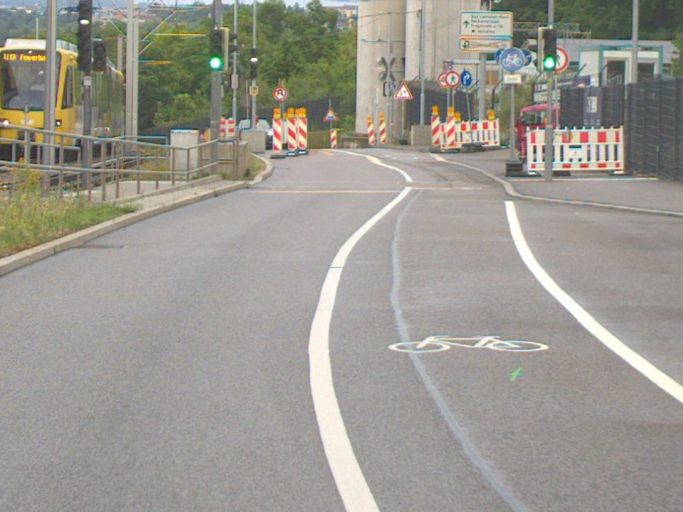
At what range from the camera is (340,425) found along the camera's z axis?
13.8 m

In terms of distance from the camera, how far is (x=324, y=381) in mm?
16188

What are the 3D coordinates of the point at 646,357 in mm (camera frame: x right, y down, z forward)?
(1833, 604, 17586)

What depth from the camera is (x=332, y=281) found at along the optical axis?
24.9m

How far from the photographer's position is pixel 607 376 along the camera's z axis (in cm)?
1624

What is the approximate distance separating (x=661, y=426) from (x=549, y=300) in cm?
847

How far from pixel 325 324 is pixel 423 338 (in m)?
1.49

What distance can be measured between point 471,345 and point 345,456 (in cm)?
608

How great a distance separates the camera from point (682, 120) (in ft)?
202

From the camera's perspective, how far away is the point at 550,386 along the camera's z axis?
15.7 metres

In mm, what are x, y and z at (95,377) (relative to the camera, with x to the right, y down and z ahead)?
(-1372, 670, 16261)

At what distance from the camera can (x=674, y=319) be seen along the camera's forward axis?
67.6 ft

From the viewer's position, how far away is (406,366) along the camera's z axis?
17.0 m

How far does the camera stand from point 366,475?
12.0m

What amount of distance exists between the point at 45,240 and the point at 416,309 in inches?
373

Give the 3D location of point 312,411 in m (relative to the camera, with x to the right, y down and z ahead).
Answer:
(-0.14, 0.76, 14.46)

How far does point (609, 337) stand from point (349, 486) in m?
7.57
